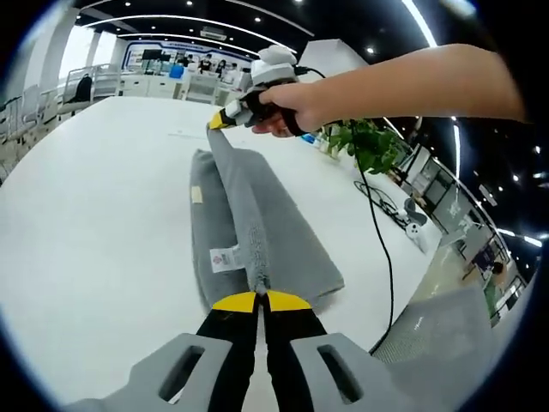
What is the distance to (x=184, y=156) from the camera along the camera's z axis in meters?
0.353

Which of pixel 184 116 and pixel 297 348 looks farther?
pixel 184 116

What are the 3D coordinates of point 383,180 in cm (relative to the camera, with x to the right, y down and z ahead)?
(87.9, -22.0, 118.5)

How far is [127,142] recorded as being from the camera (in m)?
0.308

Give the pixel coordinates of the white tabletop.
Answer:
[94, 215]

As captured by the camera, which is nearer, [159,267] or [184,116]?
[159,267]

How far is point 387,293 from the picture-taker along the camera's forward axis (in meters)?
0.262

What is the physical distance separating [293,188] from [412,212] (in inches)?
24.93

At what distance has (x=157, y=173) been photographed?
0.902 ft

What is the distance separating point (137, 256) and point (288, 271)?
178 mm

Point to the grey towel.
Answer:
(256,232)

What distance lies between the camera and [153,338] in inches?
4.15

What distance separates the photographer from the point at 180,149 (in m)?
0.371

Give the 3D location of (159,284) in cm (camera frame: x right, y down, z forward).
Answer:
(-11.1, 7.6, 15.0)

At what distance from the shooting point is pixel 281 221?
0.280m

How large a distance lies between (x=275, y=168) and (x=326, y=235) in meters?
0.236

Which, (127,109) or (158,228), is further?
(127,109)

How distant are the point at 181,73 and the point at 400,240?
3554mm

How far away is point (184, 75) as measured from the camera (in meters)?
2.142
